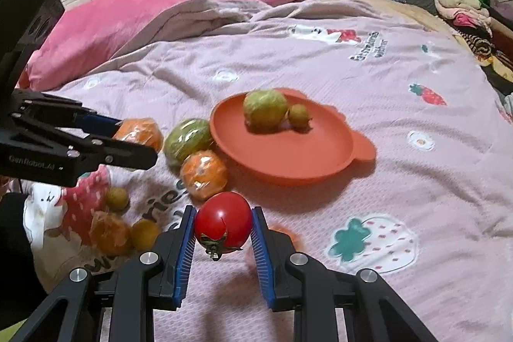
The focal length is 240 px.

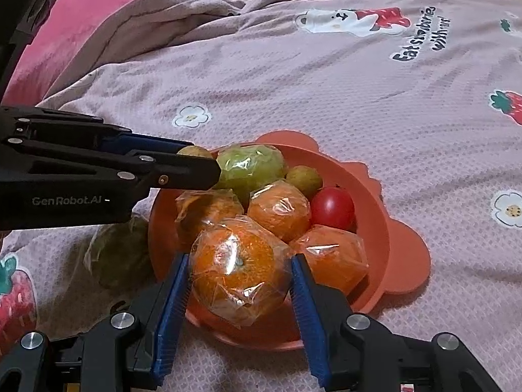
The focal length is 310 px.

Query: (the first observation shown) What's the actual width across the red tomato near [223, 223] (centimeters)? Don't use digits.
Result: three centimetres
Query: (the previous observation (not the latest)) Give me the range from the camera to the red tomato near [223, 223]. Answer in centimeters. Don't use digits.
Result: ten centimetres
